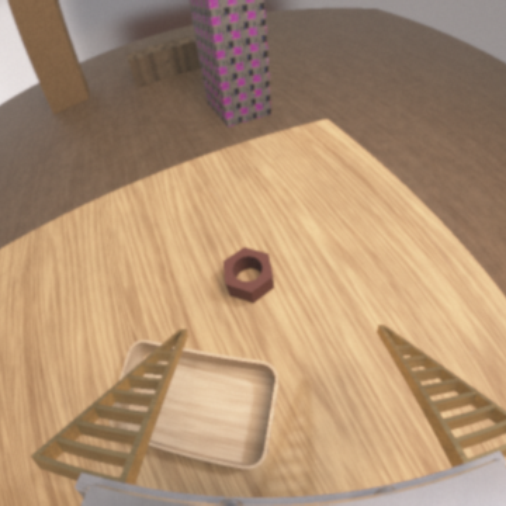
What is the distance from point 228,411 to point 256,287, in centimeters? 8.0
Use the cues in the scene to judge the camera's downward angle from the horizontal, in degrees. 54
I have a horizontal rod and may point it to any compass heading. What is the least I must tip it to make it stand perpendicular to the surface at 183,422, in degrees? 90
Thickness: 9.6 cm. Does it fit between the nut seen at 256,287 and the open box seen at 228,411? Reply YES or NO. NO
